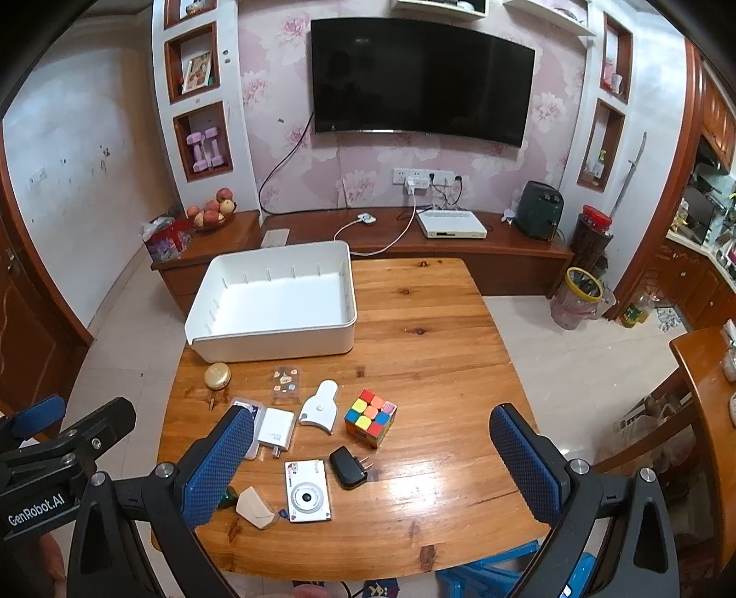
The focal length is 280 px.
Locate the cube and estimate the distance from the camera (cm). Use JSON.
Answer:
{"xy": [370, 417], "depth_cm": 36.3}

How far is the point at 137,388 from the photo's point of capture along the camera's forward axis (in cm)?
107.9

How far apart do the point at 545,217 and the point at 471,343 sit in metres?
1.160

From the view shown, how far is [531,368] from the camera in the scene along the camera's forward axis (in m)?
1.208

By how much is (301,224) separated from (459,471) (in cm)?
130.9

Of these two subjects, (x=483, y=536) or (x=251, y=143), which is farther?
(x=251, y=143)

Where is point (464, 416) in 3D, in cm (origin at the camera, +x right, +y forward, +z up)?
(14.5, 41.7, -14.4)

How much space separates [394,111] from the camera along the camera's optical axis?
3.313 ft

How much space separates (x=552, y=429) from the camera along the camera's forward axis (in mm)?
997

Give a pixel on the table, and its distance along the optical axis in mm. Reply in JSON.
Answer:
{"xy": [442, 322], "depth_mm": 548}

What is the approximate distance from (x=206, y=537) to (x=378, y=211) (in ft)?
4.907

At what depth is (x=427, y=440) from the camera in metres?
0.393

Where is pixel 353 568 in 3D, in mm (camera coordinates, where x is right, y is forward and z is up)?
(-24, 266, -314)

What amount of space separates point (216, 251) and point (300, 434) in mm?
938

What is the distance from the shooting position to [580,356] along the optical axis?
49.01 inches

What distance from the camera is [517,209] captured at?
4.518 ft

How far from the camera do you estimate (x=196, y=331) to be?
0.451 metres

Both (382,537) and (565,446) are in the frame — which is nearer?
(382,537)

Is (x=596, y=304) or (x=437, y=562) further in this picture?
(x=596, y=304)
